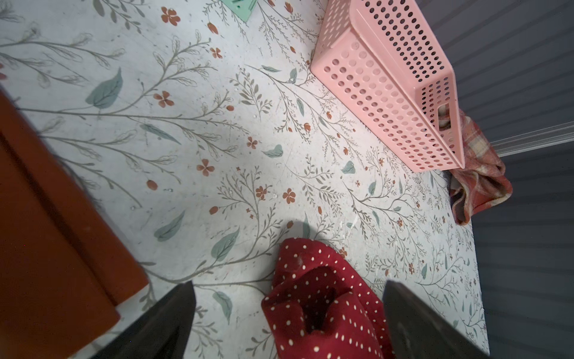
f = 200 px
Distance of the cloth near column 309, row 305 from the gripper fingertips in millimetres?
112
